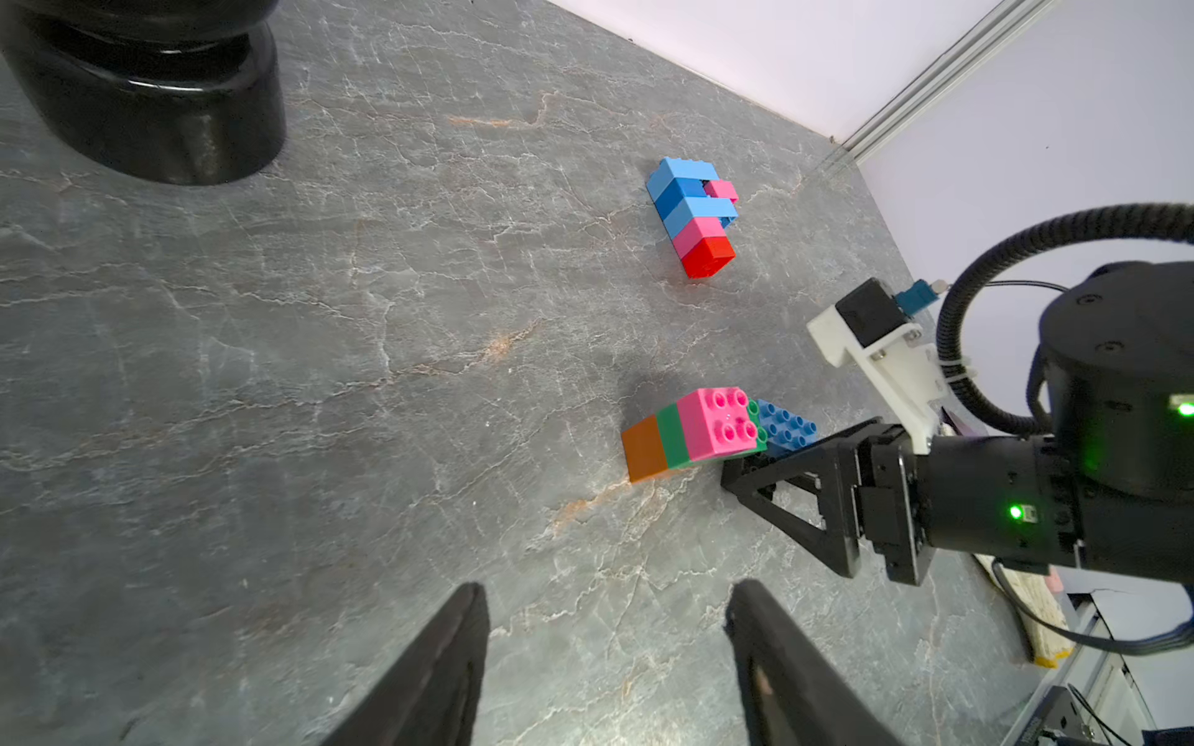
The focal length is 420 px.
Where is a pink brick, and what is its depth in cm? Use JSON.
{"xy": [715, 421], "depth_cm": 21.4}
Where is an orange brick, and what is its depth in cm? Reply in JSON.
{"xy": [640, 439], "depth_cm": 25.7}
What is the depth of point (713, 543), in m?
0.281
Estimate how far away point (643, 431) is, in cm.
25.4
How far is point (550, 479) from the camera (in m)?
0.241
